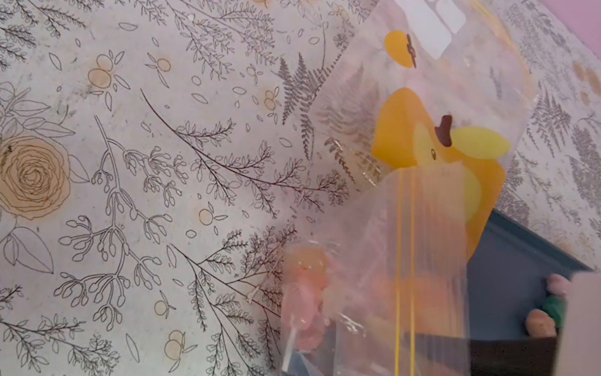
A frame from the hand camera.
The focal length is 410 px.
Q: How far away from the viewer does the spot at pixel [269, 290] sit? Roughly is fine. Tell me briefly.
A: Roughly 10in from the viewpoint.
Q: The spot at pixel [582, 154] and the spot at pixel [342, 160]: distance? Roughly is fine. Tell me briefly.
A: Approximately 15in.
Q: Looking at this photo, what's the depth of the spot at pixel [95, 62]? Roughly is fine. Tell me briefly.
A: I'd estimate 8in.
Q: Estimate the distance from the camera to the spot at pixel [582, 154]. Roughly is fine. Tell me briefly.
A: Estimated at 22in.
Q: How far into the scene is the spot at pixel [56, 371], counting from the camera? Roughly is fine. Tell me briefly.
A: Somewhere near 6in.
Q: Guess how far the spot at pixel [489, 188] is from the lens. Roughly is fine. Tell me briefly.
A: 14in from the camera.
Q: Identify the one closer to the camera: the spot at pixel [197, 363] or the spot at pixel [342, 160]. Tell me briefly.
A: The spot at pixel [197, 363] is nearer.
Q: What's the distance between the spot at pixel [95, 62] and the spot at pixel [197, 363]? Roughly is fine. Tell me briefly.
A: Approximately 6in.
